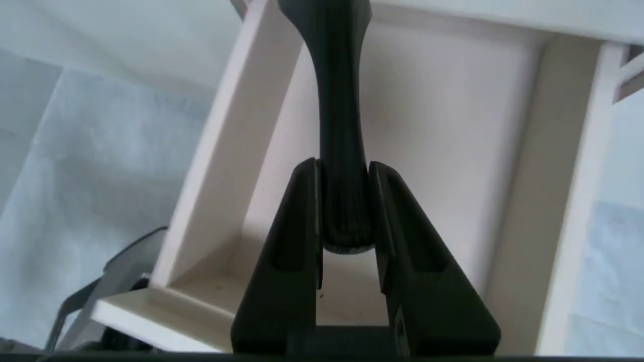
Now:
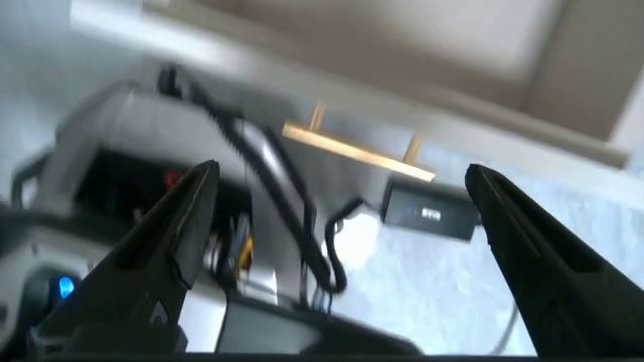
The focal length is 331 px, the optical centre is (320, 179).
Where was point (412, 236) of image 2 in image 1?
out of view
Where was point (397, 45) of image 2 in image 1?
[363, 276]
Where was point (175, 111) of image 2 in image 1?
hidden
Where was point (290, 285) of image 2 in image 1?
out of view
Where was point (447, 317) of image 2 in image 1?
out of view
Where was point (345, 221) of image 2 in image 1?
out of view
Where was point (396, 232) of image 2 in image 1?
out of view
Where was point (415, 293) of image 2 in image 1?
out of view
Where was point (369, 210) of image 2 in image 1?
out of view
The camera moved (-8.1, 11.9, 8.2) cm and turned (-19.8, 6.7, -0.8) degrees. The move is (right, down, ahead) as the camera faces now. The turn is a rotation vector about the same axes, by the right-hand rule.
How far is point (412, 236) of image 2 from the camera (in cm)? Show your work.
Match in image 1: out of view, so can't triangulate
Depth by eye ≈ 81.3 cm
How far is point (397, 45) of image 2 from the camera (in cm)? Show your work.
Match in image 1: (363, 276)
Lens distortion: small
Corrected for the turn = (363, 276) rotated by (19.8, -6.7, 0.8) degrees = (322, 159)
Parallax in y = 159 - 45 = 114 px
Pixels from centre = 159 - 179 = -20 px
Depth = (focal length × move down - pixels from centre × move ahead) / parallax = (331 × 11.9 - (-20) × 8.2) / 114 = (3938.9 - (-164)) / 114 = 4102.9 / 114 = 36.0 cm
